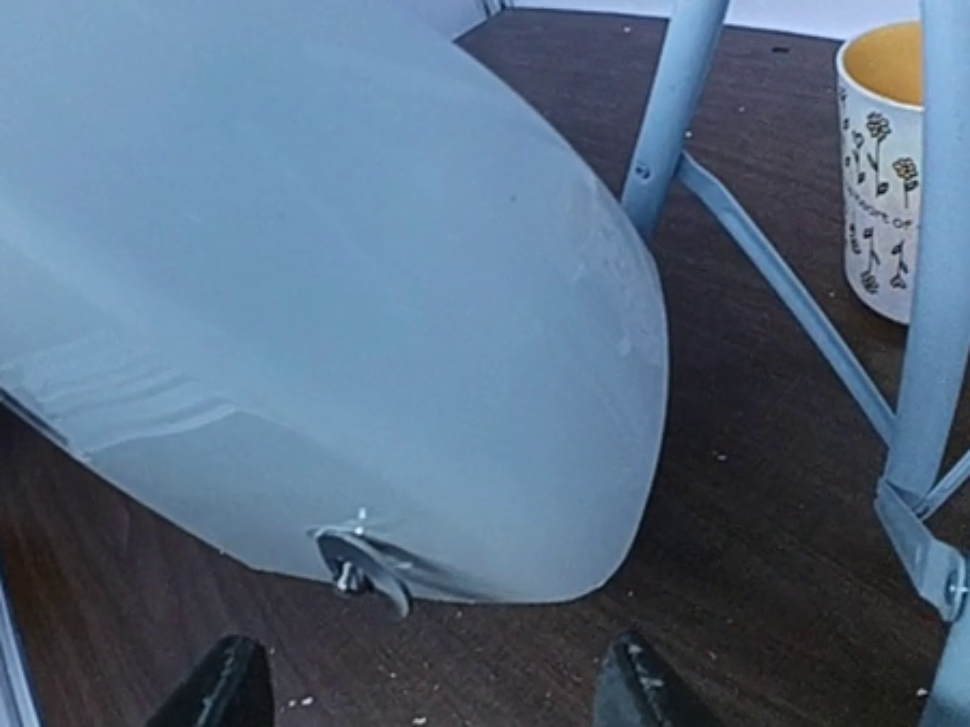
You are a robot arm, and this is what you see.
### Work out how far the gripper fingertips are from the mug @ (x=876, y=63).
31.2 cm, roughly.

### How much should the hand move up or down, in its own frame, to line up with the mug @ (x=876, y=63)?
You'd move 6.6 cm up.

